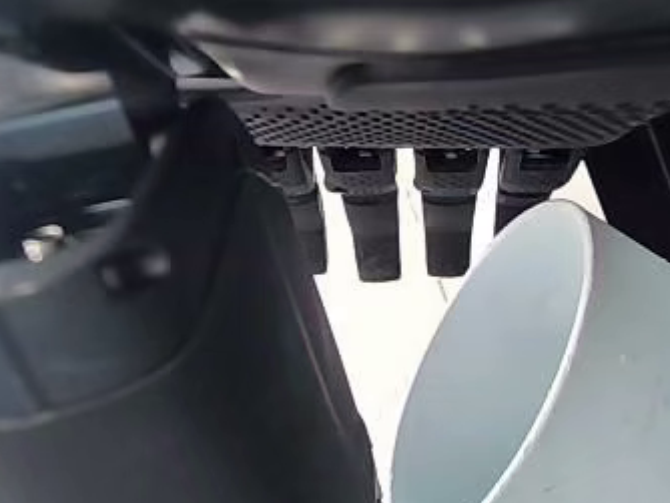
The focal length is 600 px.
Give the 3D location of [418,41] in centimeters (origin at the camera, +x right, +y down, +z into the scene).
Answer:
(0.7, -1.9, 5.3)

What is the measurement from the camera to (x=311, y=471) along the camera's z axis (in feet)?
0.209

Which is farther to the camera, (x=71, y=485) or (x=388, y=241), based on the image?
(x=388, y=241)

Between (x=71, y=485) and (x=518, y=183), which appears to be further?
(x=518, y=183)

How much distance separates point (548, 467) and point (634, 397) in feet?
0.063

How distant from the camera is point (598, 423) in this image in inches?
3.75

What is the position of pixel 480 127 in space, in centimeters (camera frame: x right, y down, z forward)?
(2.2, -1.8, 8.7)

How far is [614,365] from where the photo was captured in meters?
0.096

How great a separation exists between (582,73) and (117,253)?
45 mm

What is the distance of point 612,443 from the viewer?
9.6 centimetres

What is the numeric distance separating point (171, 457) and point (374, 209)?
0.102 meters

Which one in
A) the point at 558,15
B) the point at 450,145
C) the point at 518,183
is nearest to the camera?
the point at 558,15

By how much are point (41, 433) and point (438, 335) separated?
103mm

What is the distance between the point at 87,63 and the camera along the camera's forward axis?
0.051m

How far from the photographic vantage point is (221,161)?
57 millimetres

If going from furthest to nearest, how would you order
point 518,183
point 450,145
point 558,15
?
1. point 518,183
2. point 450,145
3. point 558,15

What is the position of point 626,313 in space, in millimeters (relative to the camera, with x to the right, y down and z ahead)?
(50, 11, 98)

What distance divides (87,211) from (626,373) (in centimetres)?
8.4

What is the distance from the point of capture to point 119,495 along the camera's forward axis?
0.183 feet

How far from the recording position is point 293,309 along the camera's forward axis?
0.062 metres

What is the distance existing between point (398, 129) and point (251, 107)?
21 millimetres

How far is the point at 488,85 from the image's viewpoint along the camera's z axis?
2.29 inches
